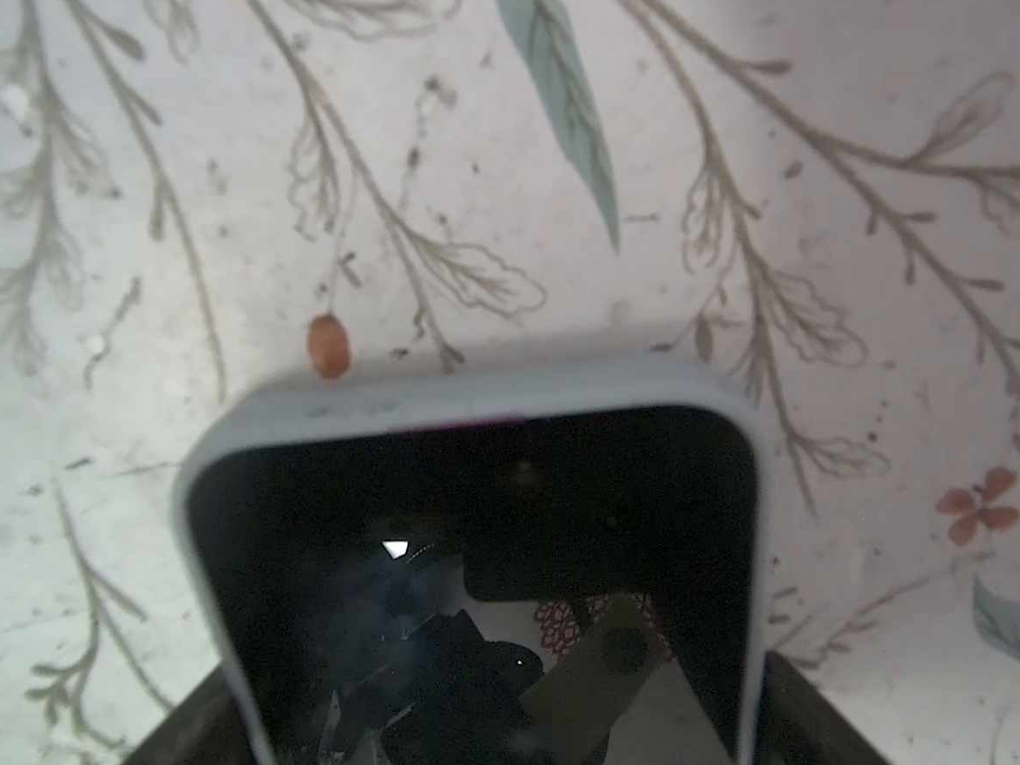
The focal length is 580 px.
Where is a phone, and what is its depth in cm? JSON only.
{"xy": [479, 567], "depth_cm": 7.7}
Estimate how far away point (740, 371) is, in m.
0.075
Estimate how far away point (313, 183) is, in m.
0.066
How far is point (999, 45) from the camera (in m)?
0.063
